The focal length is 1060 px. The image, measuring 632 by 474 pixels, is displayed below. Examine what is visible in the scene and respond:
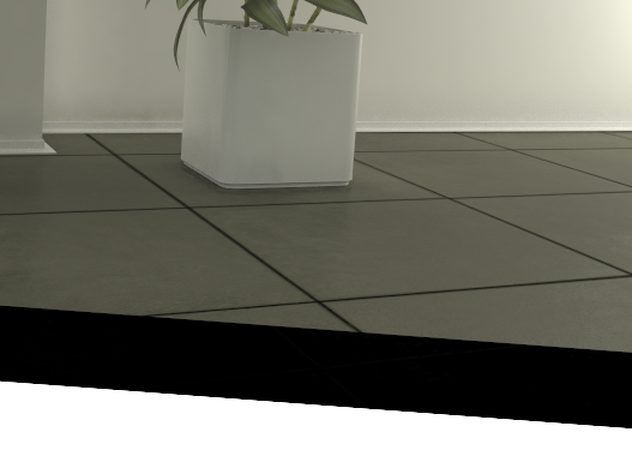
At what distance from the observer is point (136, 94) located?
2989 mm

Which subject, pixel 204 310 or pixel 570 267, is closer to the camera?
pixel 204 310

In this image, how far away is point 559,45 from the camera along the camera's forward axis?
3.56 m

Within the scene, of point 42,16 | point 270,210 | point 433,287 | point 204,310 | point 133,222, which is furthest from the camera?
point 42,16

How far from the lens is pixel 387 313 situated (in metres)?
1.57

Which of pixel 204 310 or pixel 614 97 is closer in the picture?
pixel 204 310

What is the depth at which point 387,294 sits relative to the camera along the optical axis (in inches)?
65.3

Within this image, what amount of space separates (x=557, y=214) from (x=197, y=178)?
2.66ft

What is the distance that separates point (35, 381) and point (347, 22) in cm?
196

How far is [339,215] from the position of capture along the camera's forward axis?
2.16 m

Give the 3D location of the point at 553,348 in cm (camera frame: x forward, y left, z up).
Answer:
(177, -39, -18)

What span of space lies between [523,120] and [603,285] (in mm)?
1865

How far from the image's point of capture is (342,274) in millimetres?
1751

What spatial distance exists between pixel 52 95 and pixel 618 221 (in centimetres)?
155

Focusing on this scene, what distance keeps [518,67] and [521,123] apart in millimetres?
189

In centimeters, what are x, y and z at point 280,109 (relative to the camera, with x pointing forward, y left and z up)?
(233, 8, 28)

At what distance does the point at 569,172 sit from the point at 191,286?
151cm

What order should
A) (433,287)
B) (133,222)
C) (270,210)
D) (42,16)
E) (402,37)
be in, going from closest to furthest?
(433,287) → (133,222) → (270,210) → (42,16) → (402,37)

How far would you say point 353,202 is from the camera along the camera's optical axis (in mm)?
2294

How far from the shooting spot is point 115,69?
2.95m

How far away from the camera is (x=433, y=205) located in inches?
91.1

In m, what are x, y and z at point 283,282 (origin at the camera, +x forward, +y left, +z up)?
(1.68, 0.05, -0.07)

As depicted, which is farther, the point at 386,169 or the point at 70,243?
the point at 386,169
